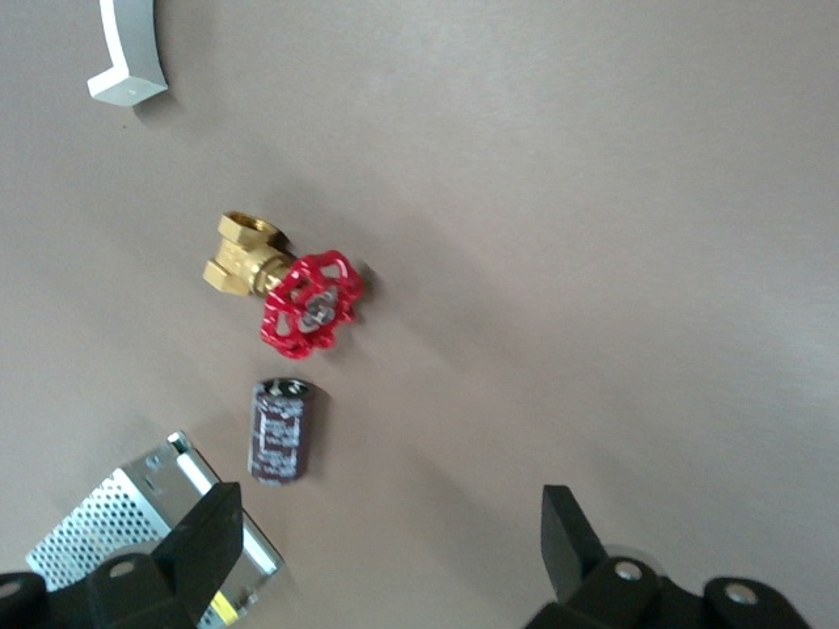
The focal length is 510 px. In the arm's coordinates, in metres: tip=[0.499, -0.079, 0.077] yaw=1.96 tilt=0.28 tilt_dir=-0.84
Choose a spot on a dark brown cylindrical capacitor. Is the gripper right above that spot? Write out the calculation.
Dark brown cylindrical capacitor: at (278, 459)
Where the gripper would land: (448, 417)
Offset right in the picture ≈ -0.079 m
Offset up in the picture ≈ -0.018 m
Picture right, in the arm's axes = (cos(yaw), sin(yaw)) = (cos(1.96), sin(1.96)) = (-0.379, 0.925)
Picture up, in the arm's axes = (-sin(yaw), cos(yaw)) = (-0.925, -0.379)
Move = offset right · picture right + offset up · picture up = -0.079 · (-0.379, 0.925) + (-0.018) · (-0.925, -0.379) = (0.047, -0.066) m
Goal = tip + move = (0.499, -0.079) + (0.047, -0.066) = (0.546, -0.145) m
Distance to move = √(0.047² + (-0.066)²) = 0.081 m
Lined up (within 0.02 m)? 0.081 ≥ 0.02, so no
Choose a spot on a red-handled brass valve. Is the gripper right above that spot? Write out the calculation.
Red-handled brass valve: at (310, 291)
Where the gripper would land: (448, 417)
Offset right in the picture ≈ -0.049 m
Offset up in the picture ≈ 0.065 m
Picture right, in the arm's axes = (cos(yaw), sin(yaw)) = (cos(1.96), sin(1.96)) = (-0.379, 0.925)
Picture up, in the arm's axes = (-sin(yaw), cos(yaw)) = (-0.925, -0.379)
Move = offset right · picture right + offset up · picture up = -0.049 · (-0.379, 0.925) + 0.065 · (-0.925, -0.379) = (-0.042, -0.070) m
Goal = tip + move = (0.499, -0.079) + (-0.042, -0.070) = (0.457, -0.149) m
Distance to move = √((-0.042)² + (-0.070)²) = 0.082 m
Lined up (within 0.02 m)? 0.082 ≥ 0.02, so no
